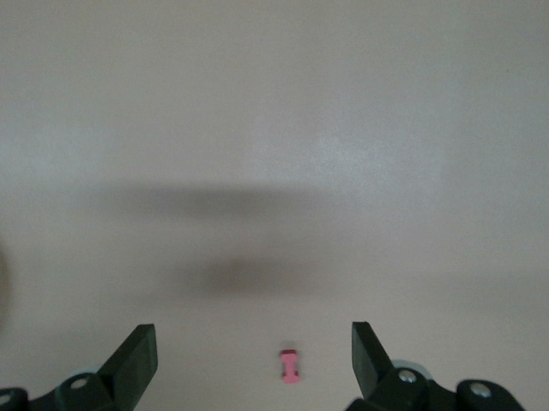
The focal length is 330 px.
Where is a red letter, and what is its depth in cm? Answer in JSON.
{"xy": [290, 365], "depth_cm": 33.3}
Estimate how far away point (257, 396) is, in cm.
34.3
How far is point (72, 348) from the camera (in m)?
0.35
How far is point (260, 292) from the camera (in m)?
0.33
